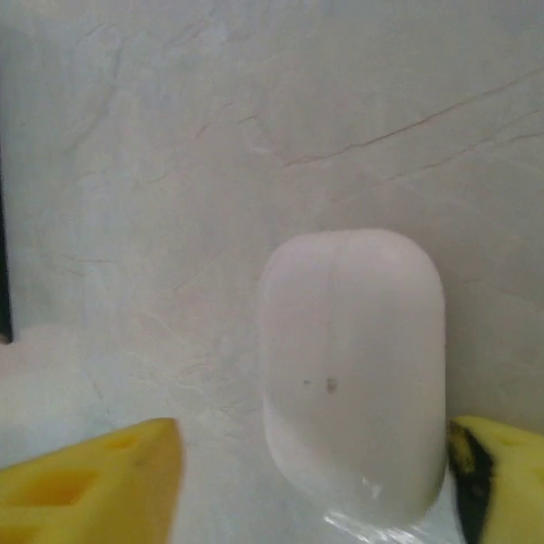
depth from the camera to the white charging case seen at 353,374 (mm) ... 89
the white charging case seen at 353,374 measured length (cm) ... 6.0
